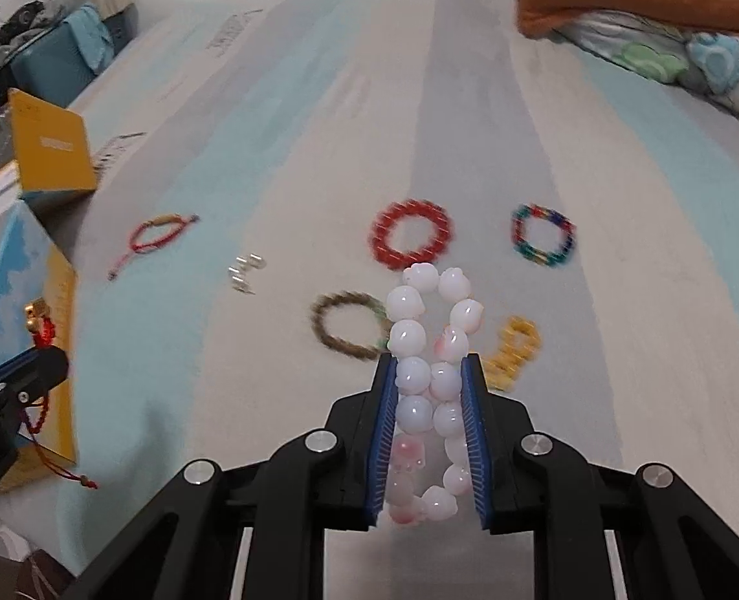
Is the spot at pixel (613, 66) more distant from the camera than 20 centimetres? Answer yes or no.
yes

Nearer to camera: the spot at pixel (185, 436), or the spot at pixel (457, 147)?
the spot at pixel (185, 436)

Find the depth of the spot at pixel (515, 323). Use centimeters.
26.8 centimetres

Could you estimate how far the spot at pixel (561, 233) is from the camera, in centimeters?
31.5 centimetres

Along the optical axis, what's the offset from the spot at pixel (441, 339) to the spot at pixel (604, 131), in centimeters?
28.9 centimetres

